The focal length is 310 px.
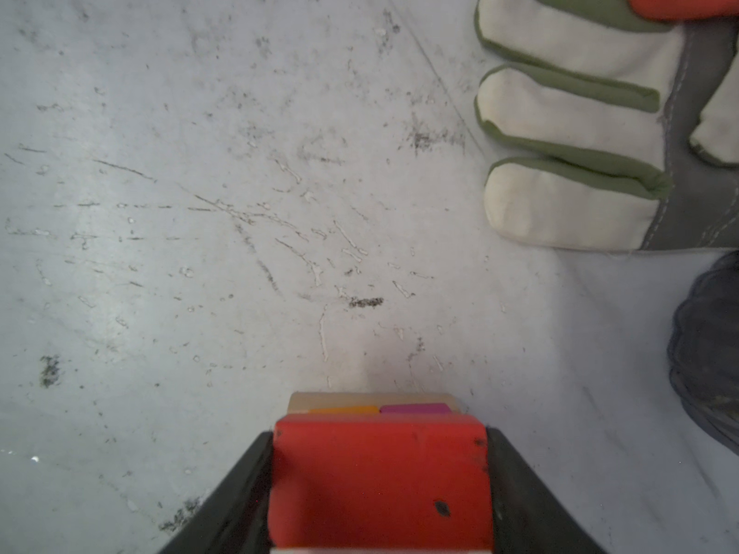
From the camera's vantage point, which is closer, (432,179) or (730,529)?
(432,179)

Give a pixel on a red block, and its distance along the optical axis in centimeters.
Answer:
[379, 483], 8.4 centimeters

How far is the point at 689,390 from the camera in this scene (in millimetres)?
153

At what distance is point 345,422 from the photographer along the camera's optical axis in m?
0.09

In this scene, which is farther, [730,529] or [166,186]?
[730,529]

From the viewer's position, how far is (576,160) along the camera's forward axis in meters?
0.13

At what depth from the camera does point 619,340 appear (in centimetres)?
15.8

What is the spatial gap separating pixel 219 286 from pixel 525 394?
6.01 inches

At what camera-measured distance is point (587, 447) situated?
164mm

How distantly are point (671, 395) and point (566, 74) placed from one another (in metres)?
0.17

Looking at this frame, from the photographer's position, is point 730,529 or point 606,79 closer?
point 606,79

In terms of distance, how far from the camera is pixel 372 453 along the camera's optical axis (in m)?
0.09

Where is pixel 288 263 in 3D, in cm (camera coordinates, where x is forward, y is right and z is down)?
(13.7, -3.5, -0.6)

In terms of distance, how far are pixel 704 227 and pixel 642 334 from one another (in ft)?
0.18

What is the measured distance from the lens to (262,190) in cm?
13.2

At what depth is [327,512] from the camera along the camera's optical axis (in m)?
0.08

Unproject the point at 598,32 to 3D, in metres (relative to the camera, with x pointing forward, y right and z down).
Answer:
(0.129, 0.099, -0.099)

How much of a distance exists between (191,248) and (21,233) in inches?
2.46
